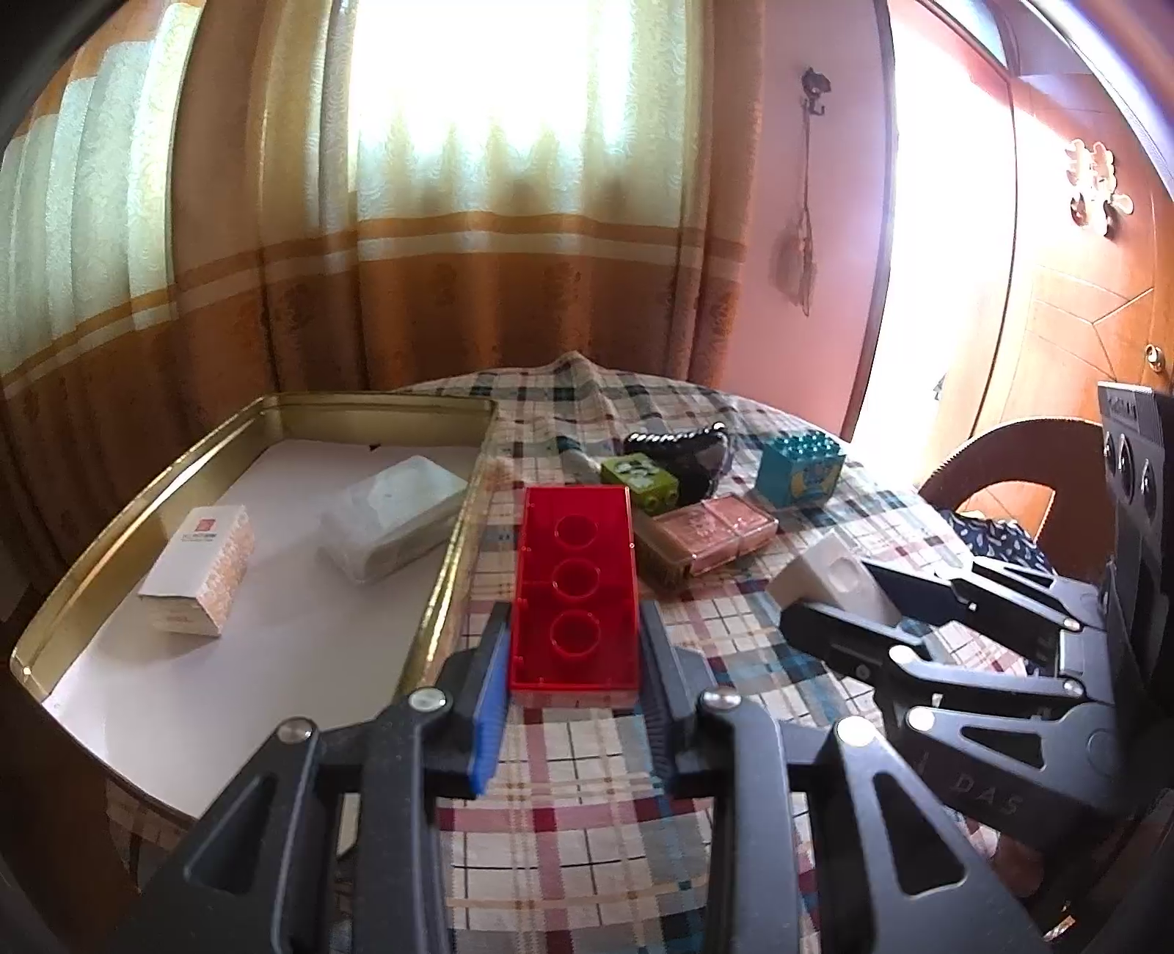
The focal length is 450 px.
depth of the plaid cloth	112 millimetres
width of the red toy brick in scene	31 millimetres
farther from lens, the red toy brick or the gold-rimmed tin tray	the gold-rimmed tin tray
